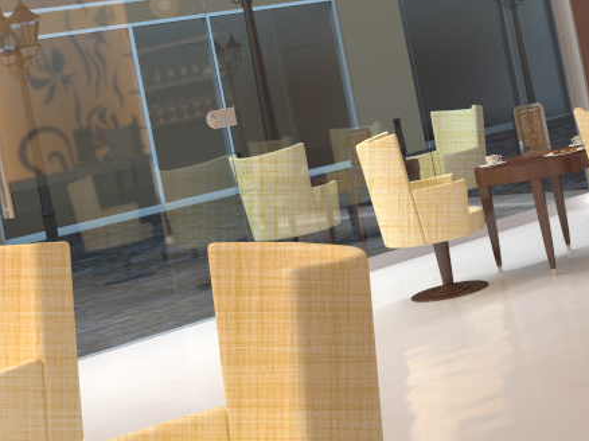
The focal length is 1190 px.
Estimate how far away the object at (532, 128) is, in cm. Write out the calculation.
Edge pixels: (527, 103), (536, 151)
True size ≈ 30.7 cm
Apparent size = √((536 - 527)² + (151 - 103)²) = 49 px
Depth = focal length × true size / apparent size = 1190 × 30.7 / 49 = 745.6 cm
